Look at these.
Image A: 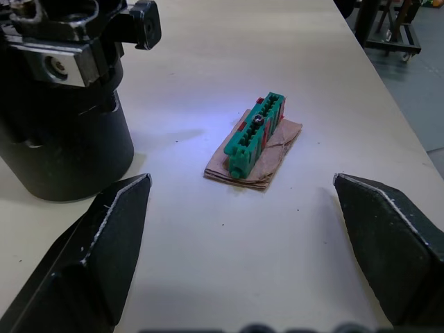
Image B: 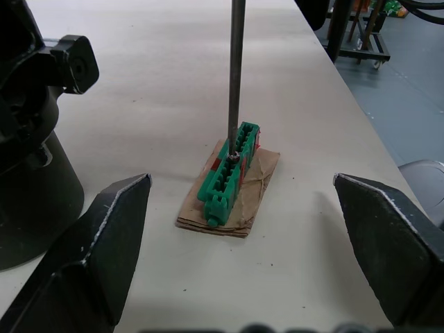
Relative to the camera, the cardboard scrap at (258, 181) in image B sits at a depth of 11.4 cm.
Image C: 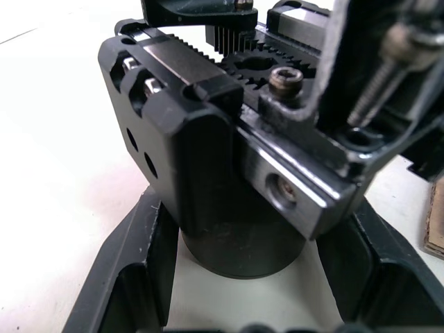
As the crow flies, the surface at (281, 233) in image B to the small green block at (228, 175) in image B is 2.8 cm.
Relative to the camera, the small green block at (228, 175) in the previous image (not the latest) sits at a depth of 10.4 cm.
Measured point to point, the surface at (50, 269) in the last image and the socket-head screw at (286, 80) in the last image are 9.4 cm apart.
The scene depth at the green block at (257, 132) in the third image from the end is 11.1 cm.
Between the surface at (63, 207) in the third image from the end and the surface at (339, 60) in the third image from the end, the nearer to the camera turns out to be the surface at (63, 207) in the third image from the end.
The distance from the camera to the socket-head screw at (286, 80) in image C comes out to 5.3 cm.
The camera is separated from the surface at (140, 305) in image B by 7.8 cm.
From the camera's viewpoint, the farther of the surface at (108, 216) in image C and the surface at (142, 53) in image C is the surface at (108, 216) in image C.
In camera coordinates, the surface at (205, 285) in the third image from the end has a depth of 8.2 cm.
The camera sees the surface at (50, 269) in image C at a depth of 8.9 cm.
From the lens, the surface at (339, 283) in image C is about 7.2 cm away.
